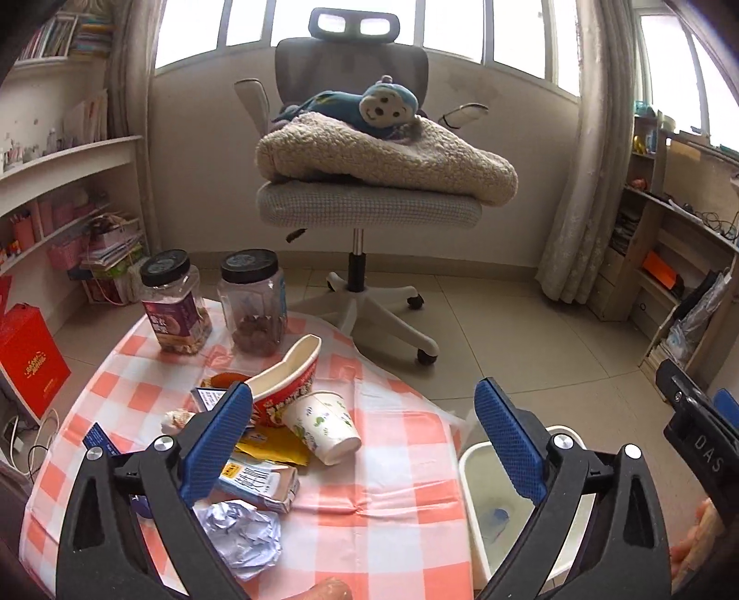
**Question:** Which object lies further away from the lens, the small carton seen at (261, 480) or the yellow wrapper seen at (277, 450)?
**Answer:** yellow wrapper

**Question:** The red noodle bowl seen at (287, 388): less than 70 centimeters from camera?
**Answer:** Yes.

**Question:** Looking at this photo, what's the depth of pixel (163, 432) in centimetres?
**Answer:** 28.4

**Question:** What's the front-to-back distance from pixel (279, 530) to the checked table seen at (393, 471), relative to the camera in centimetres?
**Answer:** 8.5

